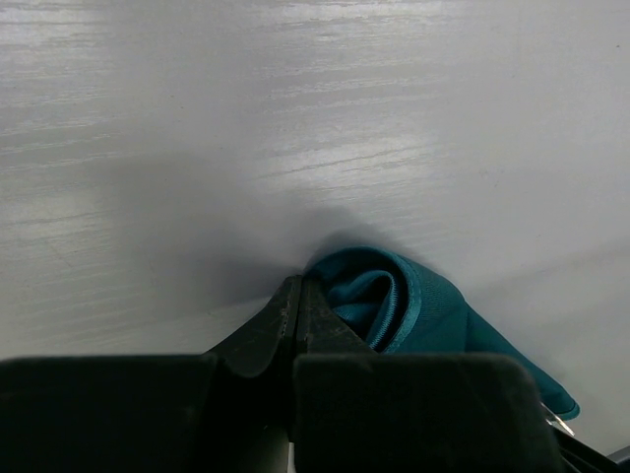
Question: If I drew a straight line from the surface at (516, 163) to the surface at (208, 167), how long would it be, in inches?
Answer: 5 inches

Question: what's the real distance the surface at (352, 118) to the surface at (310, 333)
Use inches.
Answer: 3 inches

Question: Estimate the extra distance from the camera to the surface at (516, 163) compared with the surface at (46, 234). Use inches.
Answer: 2 inches

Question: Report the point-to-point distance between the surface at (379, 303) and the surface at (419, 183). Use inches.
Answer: 2 inches

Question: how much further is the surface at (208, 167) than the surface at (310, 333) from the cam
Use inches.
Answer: 1 inch

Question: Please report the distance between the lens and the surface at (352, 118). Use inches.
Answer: 5 inches

